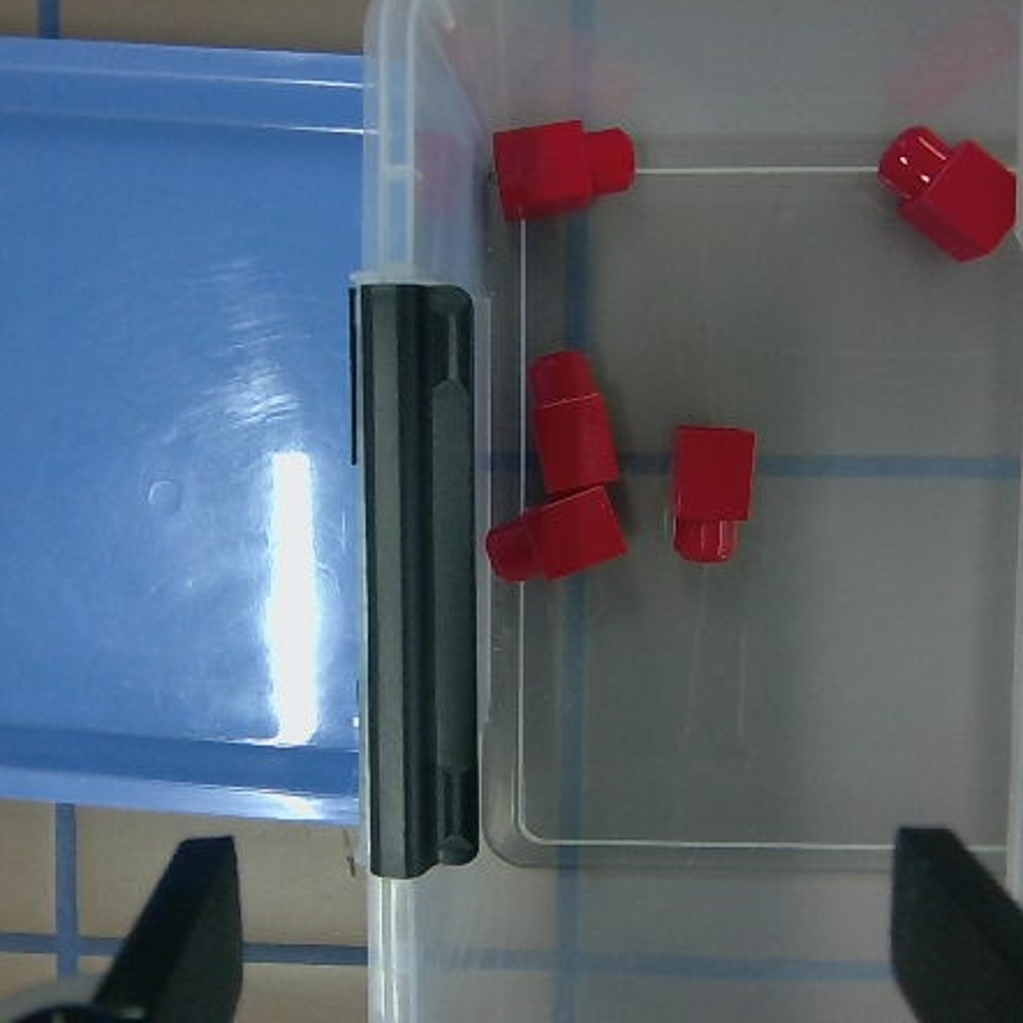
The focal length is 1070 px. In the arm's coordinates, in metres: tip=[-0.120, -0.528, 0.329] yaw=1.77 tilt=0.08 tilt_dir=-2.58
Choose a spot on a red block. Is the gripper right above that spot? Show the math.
Red block: at (714, 461)
Spot straight below the gripper: (532, 579)
Offset right in the picture ≈ 0.076 m
Offset up in the picture ≈ 0.049 m
Picture right, in the arm's axes = (cos(yaw), sin(yaw)) = (cos(1.77), sin(1.77)) = (-0.198, 0.980)
Picture up, in the arm's axes = (-sin(yaw), cos(yaw)) = (-0.980, -0.198)
Move = offset right × picture right + offset up × picture up = 0.076 × (-0.198, 0.980) + 0.049 × (-0.980, -0.198) = (-0.063, 0.065) m
Goal = tip + move = (-0.120, -0.528) + (-0.063, 0.065) = (-0.183, -0.463) m
Distance to move = √((-0.063)² + 0.065²) = 0.091 m
Lined up (within 0.02 m)? 0.091 ≥ 0.02, so no
